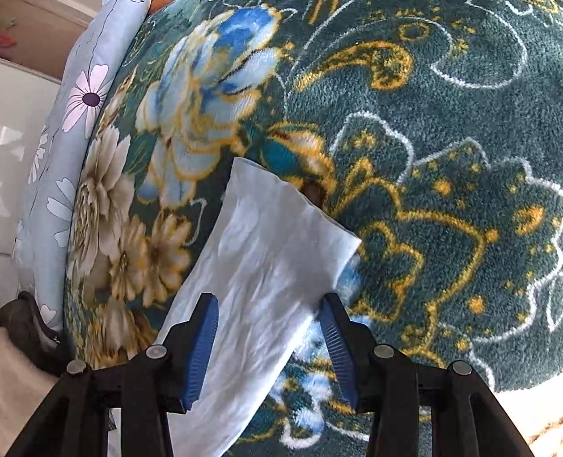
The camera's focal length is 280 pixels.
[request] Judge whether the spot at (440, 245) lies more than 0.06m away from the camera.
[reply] yes
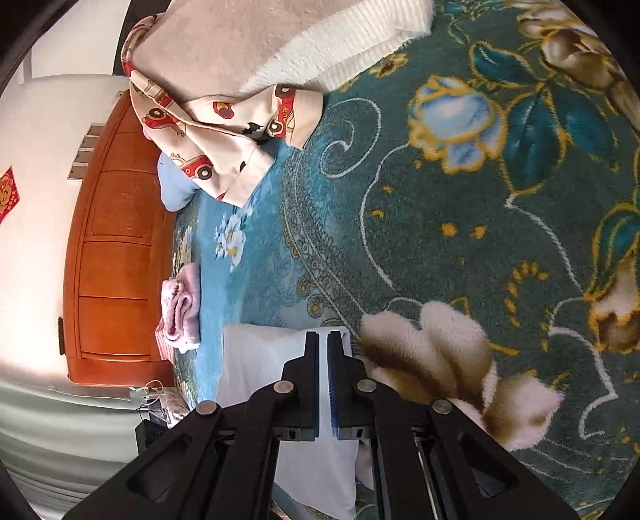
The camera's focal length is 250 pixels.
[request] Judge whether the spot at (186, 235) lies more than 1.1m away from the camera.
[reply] no
